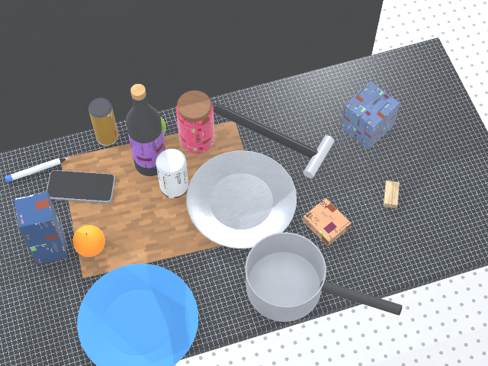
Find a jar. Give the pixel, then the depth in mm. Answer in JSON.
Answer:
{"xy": [195, 121], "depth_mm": 2007}

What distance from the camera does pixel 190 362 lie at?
280.7 cm

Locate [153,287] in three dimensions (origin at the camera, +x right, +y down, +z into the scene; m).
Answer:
(-0.197, 0.228, 1.967)

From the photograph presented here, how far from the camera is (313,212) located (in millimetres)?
2032

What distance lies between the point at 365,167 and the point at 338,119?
145mm

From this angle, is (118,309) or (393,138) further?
(393,138)

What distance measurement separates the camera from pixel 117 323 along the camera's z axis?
193.1 centimetres

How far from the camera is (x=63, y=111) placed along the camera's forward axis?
2.621 metres

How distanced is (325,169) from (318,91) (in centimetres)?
21.8

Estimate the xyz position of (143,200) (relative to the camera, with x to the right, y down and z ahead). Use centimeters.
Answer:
(-23.0, 4.1, 207.2)

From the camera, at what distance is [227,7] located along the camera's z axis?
8.016 ft

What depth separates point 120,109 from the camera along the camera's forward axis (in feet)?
8.862

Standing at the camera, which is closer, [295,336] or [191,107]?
[191,107]

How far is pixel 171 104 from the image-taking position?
9.056 ft

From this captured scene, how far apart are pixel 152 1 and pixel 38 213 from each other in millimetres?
740

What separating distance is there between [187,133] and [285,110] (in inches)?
10.92

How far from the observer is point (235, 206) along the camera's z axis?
2062 mm

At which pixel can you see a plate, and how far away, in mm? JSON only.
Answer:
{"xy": [241, 198], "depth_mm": 2071}

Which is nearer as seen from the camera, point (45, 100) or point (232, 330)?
point (232, 330)
